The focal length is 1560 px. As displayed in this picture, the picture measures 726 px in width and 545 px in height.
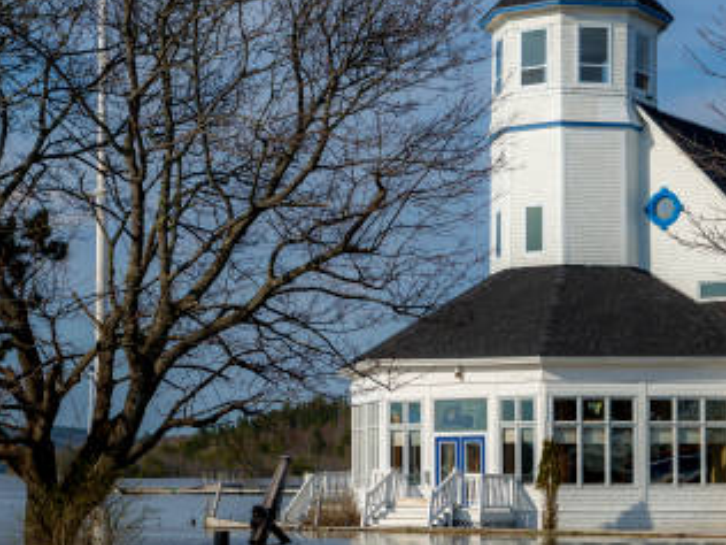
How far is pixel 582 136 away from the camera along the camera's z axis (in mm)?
42455

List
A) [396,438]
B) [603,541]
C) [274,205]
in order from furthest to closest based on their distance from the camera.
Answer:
[396,438] → [603,541] → [274,205]

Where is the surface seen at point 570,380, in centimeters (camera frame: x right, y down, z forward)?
(515, 267, 3827)

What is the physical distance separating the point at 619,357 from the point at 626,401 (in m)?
1.37

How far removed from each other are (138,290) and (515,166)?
24.0 m

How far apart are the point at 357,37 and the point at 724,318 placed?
22.5 meters

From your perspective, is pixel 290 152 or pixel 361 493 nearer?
pixel 290 152

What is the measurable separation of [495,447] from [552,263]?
6.37 meters

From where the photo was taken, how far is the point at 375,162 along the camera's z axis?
19596 mm

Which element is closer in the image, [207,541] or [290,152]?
[290,152]

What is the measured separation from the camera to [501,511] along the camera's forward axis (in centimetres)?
3805

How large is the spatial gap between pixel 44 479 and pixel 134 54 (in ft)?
18.7

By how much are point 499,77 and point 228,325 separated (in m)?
25.4

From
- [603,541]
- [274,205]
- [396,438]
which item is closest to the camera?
[274,205]

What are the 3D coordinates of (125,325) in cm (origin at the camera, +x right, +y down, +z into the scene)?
(-300, 68, 2005)

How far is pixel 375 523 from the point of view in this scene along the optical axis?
39147 mm

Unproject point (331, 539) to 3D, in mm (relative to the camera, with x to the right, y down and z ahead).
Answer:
(-730, 6242, 36414)

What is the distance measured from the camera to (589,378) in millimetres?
38269

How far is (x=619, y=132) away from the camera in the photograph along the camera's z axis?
4256 cm

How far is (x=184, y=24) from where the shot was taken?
774 inches

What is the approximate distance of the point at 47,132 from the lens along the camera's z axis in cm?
2054

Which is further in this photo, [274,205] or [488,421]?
[488,421]

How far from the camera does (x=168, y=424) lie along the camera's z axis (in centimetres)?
2044
